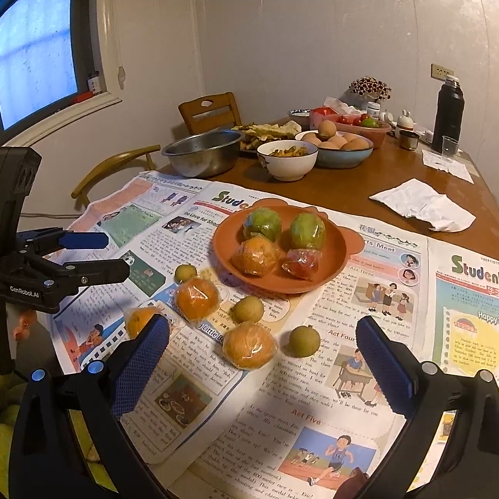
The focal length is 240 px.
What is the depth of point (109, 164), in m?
0.857
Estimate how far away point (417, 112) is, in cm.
78.6
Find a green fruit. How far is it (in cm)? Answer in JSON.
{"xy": [304, 340], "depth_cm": 17.0}
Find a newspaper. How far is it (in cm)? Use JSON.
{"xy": [287, 428], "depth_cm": 13.5}
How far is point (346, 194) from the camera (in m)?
0.376
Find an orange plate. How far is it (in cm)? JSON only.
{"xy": [342, 243], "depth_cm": 24.6}
